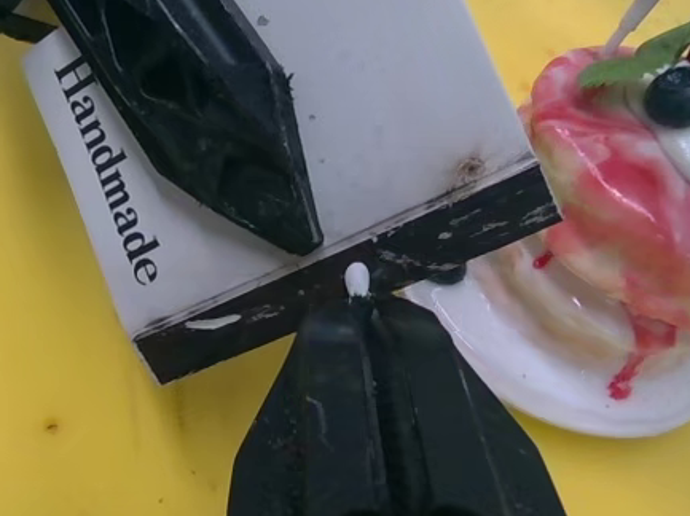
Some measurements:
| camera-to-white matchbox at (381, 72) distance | 10.1 centimetres. |
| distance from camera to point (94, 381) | 14.6 centimetres. |
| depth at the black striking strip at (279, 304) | 11.2 centimetres. |
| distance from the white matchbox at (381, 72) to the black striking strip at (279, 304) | 4.4 centimetres. |
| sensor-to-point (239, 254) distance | 11.1 centimetres. |
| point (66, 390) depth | 14.3 centimetres. |
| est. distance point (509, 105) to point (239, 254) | 5.2 centimetres. |
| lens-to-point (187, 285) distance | 11.4 centimetres. |
